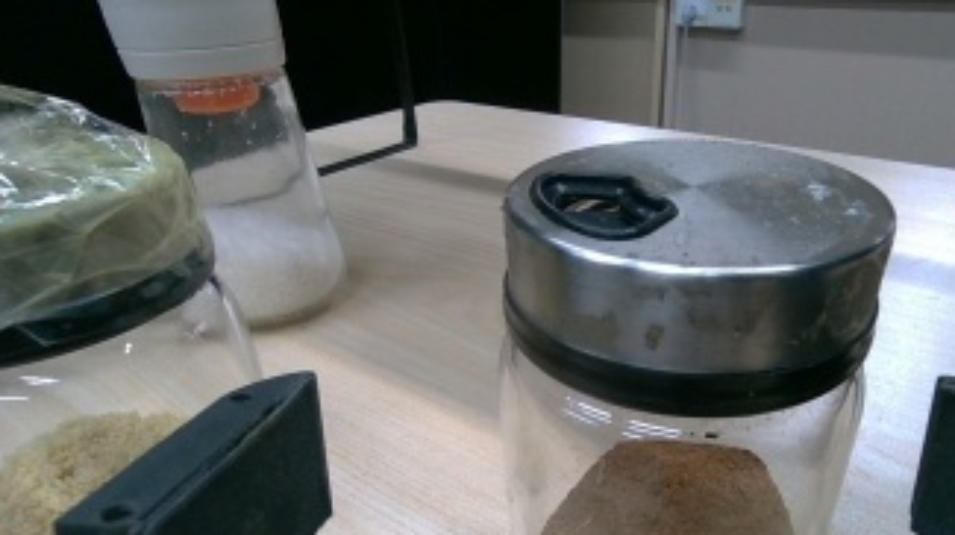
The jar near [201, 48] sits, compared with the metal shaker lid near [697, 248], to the left in the photo.
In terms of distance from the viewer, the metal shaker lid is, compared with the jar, closer.
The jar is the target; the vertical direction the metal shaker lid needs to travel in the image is up.
